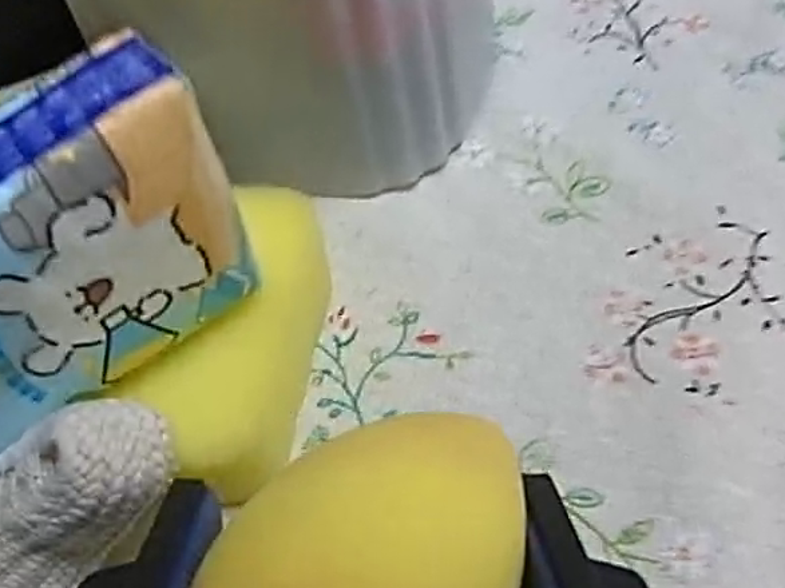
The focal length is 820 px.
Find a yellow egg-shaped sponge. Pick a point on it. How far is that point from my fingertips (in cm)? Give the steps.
Where the fingertips would meet: at (363, 519), depth ≈ 12.9 cm
Yellow egg-shaped sponge: at (372, 567), depth ≈ 8.8 cm
Ahead = object depth − fingertip depth = 8.8 − 12.9 = -4.1 cm
Right of the fingertips ≈ 0.1 cm
Down from the fingertips ≈ -0.6 cm
Distance = √(ahead² + right² + down²) = √((-4.1)² + 0.1² + (-0.6)²) = 4.1 cm
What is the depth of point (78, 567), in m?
0.133
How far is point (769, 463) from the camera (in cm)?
15.1
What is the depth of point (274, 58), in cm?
17.5
